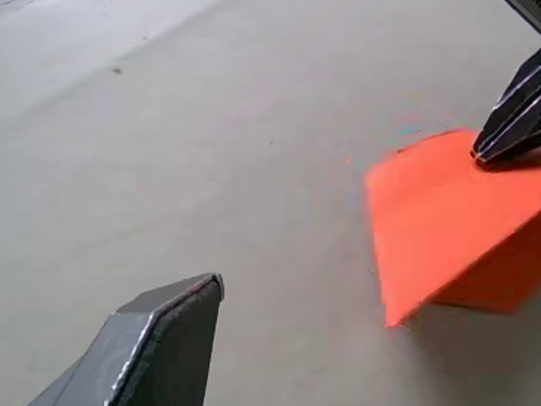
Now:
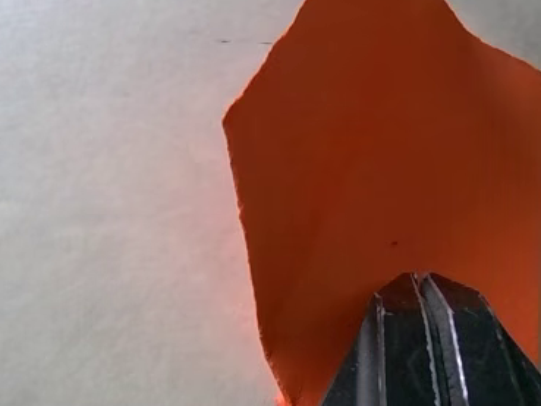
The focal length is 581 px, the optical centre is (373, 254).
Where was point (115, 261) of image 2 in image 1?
[382, 284]
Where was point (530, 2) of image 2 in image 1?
out of view
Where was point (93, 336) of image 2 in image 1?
[371, 318]
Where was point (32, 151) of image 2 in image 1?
[342, 215]
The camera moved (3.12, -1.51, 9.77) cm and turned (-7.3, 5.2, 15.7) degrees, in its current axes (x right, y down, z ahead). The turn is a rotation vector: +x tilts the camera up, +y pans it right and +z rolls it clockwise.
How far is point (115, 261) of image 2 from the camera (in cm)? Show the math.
Same point in image 1: (382, 284)
Lens distortion: small
Corrected for the turn = (382, 284) rotated by (7.3, -5.2, -15.7) degrees = (327, 214)
Shift in x = 327 - 115 = 212 px
Pixels from centre = 327 - 373 = -46 px
Depth = (focal length * move right - pixels from centre * move ahead) / shift = (581 * 3.12 - (-46) * 9.77) / 212 = (1812.72 - (-449.42)) / 212 = 2262.14 / 212 = 10.7 cm
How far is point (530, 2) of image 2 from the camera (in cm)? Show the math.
Same point in image 1: out of view, so can't triangulate
Depth: about 17.7 cm
